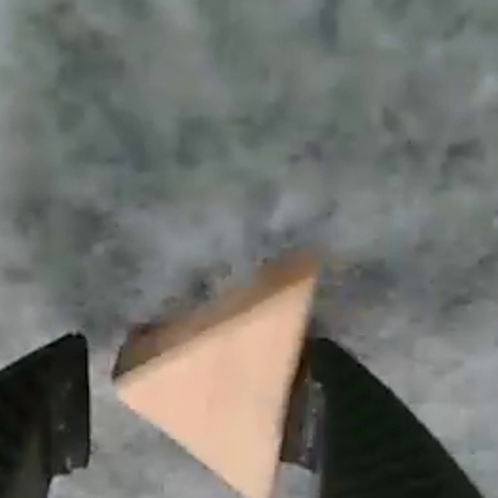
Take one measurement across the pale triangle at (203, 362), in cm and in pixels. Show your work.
Physical size ≈ 2.4 cm
Edges: (123, 346), (292, 381)
Apparent size = sqrt((292 - 123)^2 + (381 - 346)^2) = 173 px
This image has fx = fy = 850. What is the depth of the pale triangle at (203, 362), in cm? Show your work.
Distance = focal length * physical size / apparent size = 850 * 2.4 / 173 = 11.8 cm
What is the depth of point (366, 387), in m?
0.112
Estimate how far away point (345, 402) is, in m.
0.109
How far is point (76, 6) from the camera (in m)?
0.094
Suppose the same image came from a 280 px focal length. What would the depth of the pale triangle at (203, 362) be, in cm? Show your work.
Distance = focal length * physical size / apparent size = 280 * 2.4 / 173 = 3.9 cm
